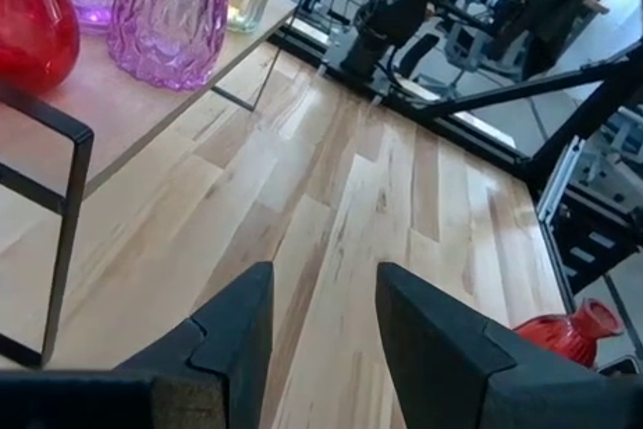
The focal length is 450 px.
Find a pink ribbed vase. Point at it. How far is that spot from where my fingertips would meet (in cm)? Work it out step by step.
Where the fingertips would meet: at (331, 283), depth ~ 11.0 cm
Pink ribbed vase: at (170, 3), depth ~ 25.6 cm
Ahead = object depth - fingertip depth = 25.6 - 11.0 = 14.6 cm
Right of the fingertips ~ -7.8 cm
Down from the fingertips ~ -13.4 cm
Total distance = sqrt(ahead**2 + right**2 + down**2) = sqrt(14.6**2 + (-7.8)**2 + (-13.4)**2) = 21.3 cm
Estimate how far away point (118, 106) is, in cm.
24.5
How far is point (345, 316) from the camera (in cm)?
40.3
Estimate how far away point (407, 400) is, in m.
0.086
